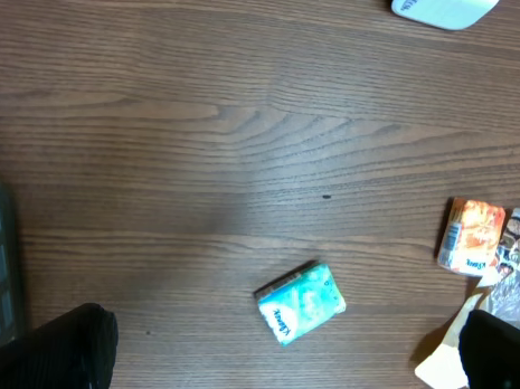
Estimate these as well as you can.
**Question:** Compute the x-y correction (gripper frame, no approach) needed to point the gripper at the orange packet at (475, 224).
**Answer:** To center the orange packet at (475, 224) on the tool axis, the gripper moves 19.4 cm right and 11.4 cm down.

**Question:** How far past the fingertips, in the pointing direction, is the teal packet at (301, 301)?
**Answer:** The fingertips would draw level with the teal packet at (301, 301) after a forward move of 19.3 cm.

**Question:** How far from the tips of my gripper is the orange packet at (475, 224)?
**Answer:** The orange packet at (475, 224) is located 33.6 cm from the end effector's fingertips.

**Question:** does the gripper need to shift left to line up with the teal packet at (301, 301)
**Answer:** no

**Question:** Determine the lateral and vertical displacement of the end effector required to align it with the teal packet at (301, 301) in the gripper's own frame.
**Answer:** The alignment correction needed for the teal packet at (301, 301) in the gripper frame is 1.5 cm right and 16.5 cm down.

